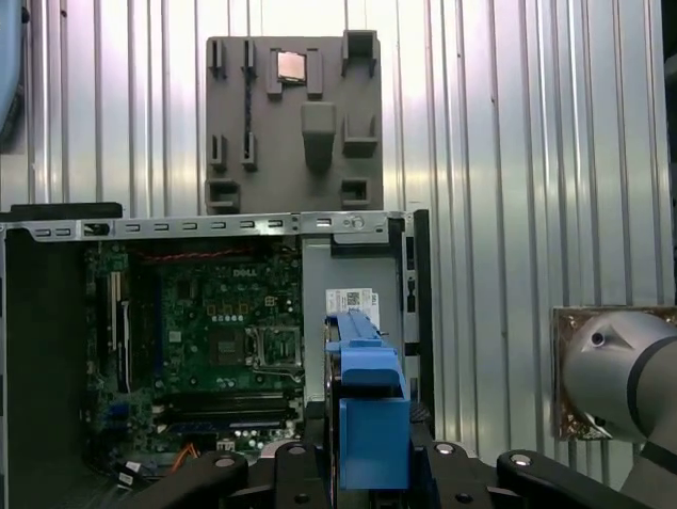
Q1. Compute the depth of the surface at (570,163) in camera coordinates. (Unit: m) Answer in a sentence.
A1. The surface at (570,163) lies at roughly 0.523 m from the camera.

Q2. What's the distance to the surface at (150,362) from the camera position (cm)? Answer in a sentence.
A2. From the viewpoint of this photo, the surface at (150,362) is 44.9 cm away.

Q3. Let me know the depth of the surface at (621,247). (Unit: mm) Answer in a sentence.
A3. The camera sees the surface at (621,247) at a depth of 522 mm.

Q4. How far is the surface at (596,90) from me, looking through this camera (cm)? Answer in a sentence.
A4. The camera sees the surface at (596,90) at a depth of 52.8 cm.

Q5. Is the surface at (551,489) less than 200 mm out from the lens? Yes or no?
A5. Yes

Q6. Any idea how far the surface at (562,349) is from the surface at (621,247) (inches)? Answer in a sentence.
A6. The surface at (562,349) and the surface at (621,247) sit about 5.9 in from each other.

